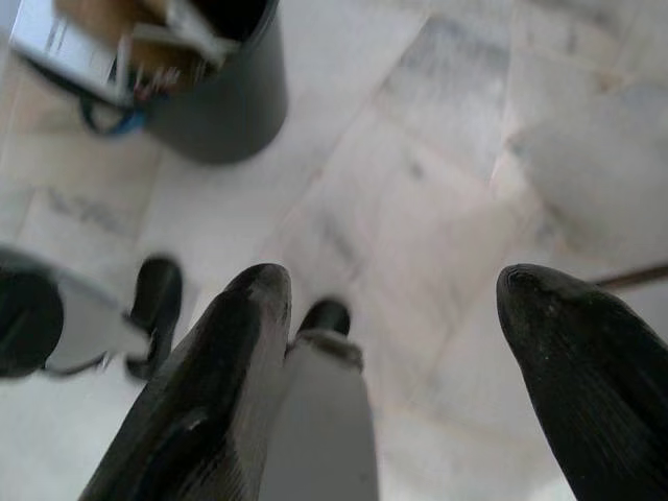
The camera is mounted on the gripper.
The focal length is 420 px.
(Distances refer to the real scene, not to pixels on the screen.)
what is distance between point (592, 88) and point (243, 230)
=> 60.3 cm
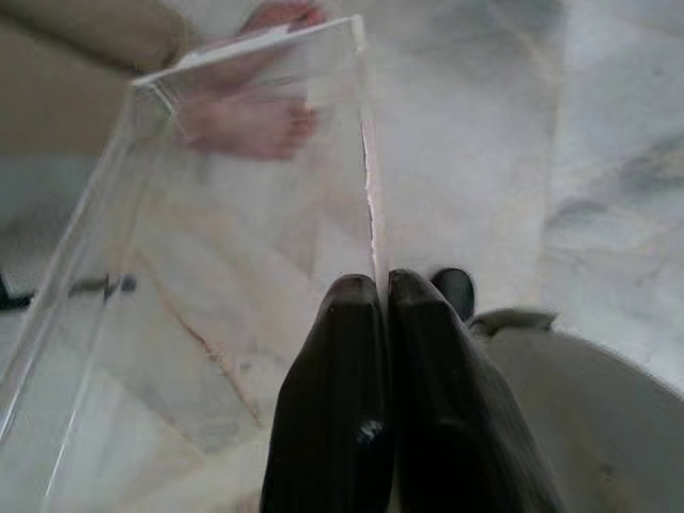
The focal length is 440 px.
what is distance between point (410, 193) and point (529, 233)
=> 18.2 cm
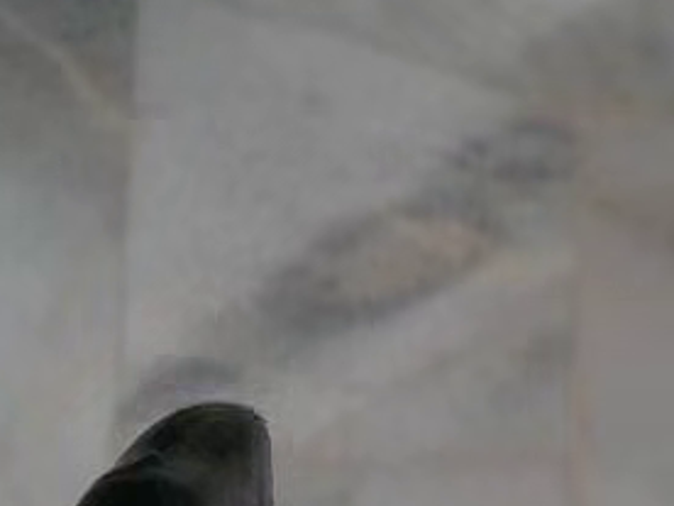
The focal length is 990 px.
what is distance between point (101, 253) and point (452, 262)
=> 25.1 cm
